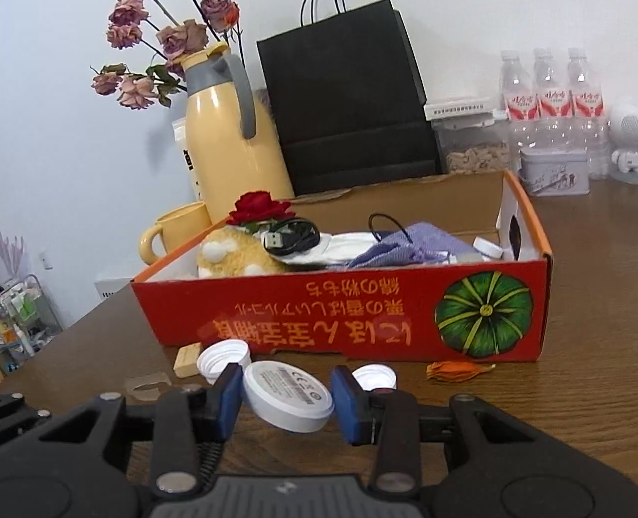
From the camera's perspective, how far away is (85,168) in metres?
1.003

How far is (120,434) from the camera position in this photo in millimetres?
71

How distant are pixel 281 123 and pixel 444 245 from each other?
0.403 metres

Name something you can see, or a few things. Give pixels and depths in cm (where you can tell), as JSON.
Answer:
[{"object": "red cardboard box", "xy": [337, 319], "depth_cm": 23.7}, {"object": "round white plastic puck", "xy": [287, 395]}]

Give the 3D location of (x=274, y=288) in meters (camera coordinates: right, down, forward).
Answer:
(-0.029, 0.019, 0.243)

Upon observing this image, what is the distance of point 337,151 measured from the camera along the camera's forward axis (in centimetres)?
59.8

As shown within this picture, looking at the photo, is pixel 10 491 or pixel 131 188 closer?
pixel 10 491

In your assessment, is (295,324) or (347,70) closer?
(295,324)

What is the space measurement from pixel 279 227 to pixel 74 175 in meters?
1.086

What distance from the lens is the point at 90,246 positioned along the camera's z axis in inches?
45.63

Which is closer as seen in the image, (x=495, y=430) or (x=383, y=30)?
(x=495, y=430)

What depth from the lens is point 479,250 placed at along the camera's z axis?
325mm

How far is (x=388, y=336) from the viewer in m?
0.229

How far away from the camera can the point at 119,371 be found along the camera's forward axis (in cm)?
30.7

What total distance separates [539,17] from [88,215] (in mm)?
1351

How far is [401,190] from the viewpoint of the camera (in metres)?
0.413

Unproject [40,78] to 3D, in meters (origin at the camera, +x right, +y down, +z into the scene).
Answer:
(-0.940, -0.658, 0.913)

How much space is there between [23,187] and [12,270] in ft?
2.255
